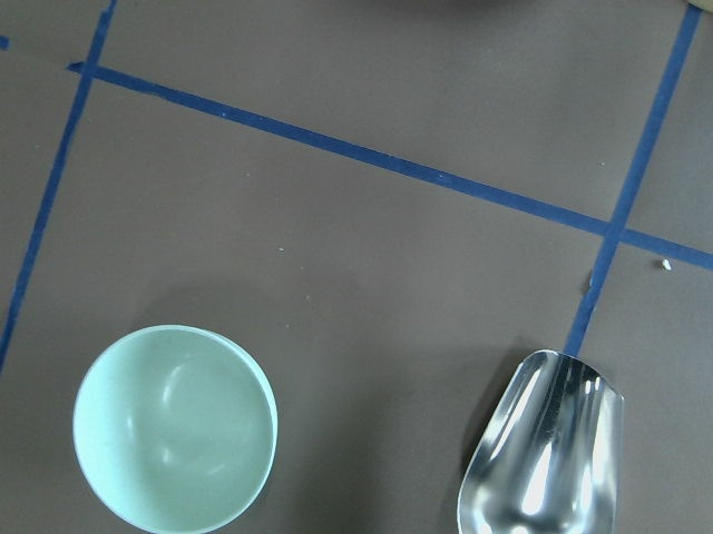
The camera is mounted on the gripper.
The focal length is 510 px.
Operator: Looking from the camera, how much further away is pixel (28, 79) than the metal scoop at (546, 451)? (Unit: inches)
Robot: 2.5 inches
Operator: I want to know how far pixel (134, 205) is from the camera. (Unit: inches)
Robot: 15.2 inches
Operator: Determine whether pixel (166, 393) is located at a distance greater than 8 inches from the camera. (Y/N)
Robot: Y
